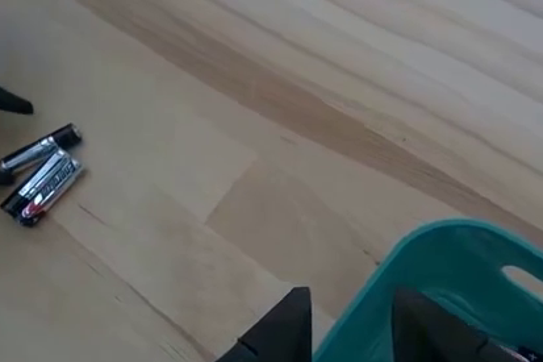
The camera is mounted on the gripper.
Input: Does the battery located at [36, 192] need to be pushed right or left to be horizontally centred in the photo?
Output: right
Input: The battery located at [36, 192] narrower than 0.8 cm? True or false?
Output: false
